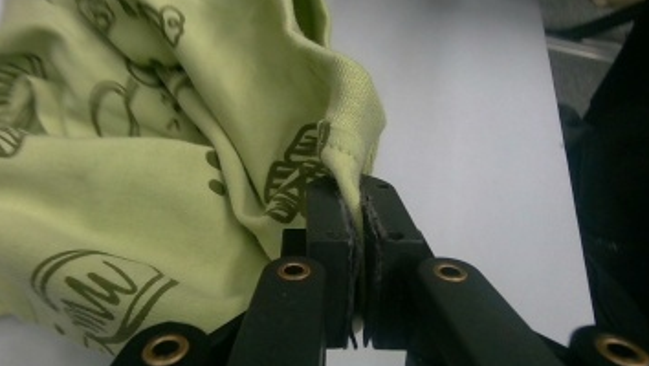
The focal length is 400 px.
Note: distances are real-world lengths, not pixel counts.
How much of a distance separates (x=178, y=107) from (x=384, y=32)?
163 mm

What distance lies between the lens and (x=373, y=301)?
0.273 feet

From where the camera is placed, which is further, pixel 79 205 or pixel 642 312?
pixel 642 312

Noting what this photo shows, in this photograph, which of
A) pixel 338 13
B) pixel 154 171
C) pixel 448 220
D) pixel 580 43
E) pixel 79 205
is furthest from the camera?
pixel 580 43

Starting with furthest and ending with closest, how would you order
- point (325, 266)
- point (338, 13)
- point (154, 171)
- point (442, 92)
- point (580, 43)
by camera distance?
point (580, 43) > point (338, 13) > point (442, 92) > point (154, 171) > point (325, 266)

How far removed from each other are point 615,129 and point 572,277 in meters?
0.24

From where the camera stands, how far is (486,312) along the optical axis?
6.3 centimetres

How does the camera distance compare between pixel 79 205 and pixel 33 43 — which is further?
pixel 33 43

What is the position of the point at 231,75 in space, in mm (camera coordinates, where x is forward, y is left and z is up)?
(161, 38, 44)

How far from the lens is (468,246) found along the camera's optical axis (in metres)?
0.20

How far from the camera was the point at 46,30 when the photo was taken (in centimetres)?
17.5

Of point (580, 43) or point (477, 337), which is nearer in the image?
point (477, 337)

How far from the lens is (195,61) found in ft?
0.54

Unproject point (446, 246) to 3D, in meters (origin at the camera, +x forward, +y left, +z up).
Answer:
(0.200, -0.061, -0.032)

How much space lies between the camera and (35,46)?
178 mm

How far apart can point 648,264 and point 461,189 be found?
181 millimetres

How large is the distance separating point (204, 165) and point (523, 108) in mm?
206

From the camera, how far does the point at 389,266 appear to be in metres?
0.08

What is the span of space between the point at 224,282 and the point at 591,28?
5.626ft

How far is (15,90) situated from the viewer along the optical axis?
0.578 feet

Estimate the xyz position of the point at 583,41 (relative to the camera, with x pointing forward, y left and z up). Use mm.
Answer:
(1475, -948, 520)

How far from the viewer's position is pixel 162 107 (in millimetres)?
185
